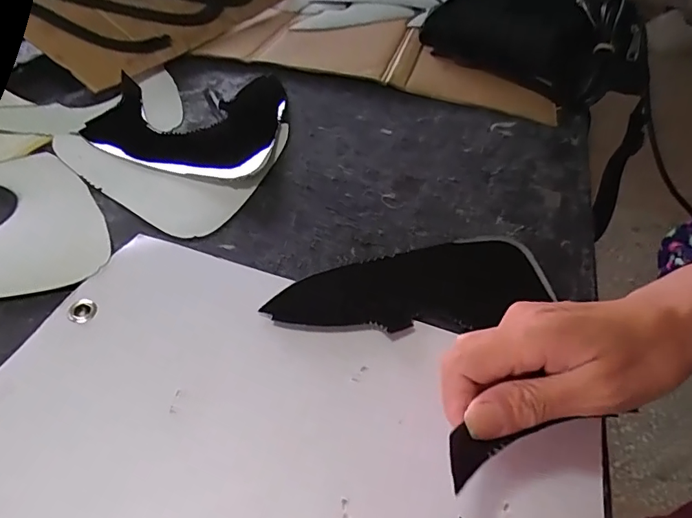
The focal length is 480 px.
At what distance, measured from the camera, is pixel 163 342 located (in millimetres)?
280

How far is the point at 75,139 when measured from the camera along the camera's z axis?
0.43 meters

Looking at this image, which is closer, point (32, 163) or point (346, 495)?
point (346, 495)

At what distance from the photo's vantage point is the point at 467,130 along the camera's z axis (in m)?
0.48

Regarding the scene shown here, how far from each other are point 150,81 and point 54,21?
112 millimetres

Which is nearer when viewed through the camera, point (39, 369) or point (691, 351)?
point (691, 351)

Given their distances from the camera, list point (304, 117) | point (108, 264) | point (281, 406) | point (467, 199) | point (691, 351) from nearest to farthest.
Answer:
point (691, 351) < point (281, 406) < point (108, 264) < point (467, 199) < point (304, 117)

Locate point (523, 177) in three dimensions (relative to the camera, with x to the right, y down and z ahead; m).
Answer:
(0.159, -0.073, 0.431)

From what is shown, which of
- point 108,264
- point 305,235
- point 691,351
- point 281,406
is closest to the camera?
point 691,351

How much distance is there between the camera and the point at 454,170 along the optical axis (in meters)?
0.43

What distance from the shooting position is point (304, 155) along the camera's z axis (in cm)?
43.2

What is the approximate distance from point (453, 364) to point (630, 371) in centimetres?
7.3

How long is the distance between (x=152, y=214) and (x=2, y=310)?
11.4 cm

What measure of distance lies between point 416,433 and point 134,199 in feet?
0.89

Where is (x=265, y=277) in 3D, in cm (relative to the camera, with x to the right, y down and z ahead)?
(-5.4, 1.2, 32.3)

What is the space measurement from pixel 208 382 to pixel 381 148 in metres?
0.27

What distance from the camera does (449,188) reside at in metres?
0.41

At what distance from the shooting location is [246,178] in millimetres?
386

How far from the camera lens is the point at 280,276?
0.33m

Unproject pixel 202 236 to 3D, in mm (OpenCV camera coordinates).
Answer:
(-103, -16, 348)

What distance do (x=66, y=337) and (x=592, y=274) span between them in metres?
0.35

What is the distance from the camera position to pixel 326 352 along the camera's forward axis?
284 mm

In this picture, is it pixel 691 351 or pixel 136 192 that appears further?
pixel 136 192
